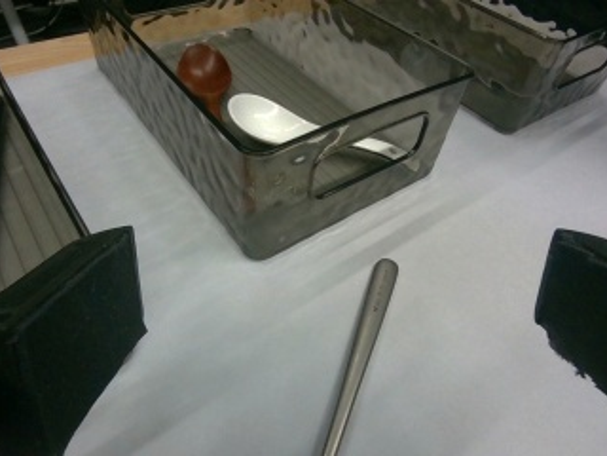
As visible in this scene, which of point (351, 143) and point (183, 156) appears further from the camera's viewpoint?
point (183, 156)

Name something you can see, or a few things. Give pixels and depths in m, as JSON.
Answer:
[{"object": "metal handle", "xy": [359, 350], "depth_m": 0.195}]

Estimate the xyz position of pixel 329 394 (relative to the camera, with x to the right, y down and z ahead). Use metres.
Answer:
(0.011, 0.074, 0.184)

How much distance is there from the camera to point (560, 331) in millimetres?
82

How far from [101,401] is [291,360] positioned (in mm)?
83

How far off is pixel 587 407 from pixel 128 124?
0.324 m

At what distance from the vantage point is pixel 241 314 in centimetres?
20.7

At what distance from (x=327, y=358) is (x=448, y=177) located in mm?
163

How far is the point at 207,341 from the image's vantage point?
7.70 inches

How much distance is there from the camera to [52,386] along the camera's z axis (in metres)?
0.061

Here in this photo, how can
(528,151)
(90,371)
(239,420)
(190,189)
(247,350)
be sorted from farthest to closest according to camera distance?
1. (528,151)
2. (190,189)
3. (247,350)
4. (239,420)
5. (90,371)

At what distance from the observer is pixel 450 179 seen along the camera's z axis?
0.289 meters

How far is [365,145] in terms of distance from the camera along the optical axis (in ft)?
0.907

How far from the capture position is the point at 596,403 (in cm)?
19.2

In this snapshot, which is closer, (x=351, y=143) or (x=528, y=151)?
(x=351, y=143)

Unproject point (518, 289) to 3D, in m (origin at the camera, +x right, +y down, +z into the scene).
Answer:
(0.121, 0.035, 0.231)

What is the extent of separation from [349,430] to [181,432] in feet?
0.231

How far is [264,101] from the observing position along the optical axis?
11.60 inches
